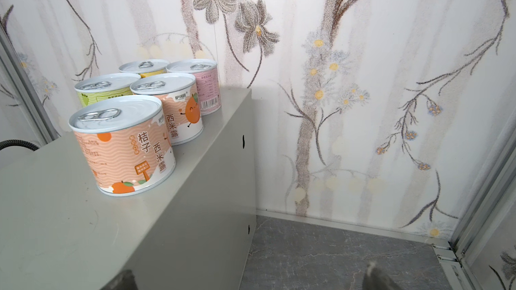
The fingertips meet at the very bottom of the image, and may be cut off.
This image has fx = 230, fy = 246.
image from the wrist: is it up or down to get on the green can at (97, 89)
up
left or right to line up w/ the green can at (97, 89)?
left
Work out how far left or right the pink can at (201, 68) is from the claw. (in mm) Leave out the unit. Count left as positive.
65
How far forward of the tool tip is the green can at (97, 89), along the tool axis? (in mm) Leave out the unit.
217
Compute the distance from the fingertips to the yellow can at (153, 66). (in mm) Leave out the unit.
351
